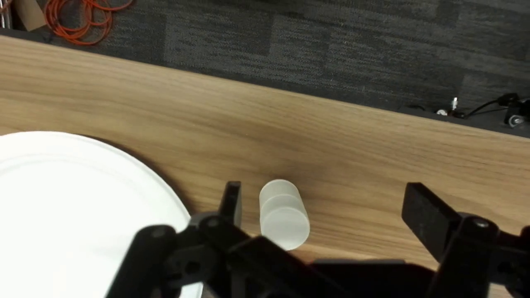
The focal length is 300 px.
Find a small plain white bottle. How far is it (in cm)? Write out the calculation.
Position in the image: (285, 219)
Endpoints: (259, 215), (307, 214)
Size in the image = sqrt((307 - 259)^2 + (215 - 214)^2) = 48 px
Physical size: about 3.1 cm
Depth = focal length * physical size / size in the image = 300 * 3.1 / 48 = 19.4 cm
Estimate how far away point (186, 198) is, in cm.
24.8
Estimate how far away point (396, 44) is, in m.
1.234
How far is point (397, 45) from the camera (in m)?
1.235
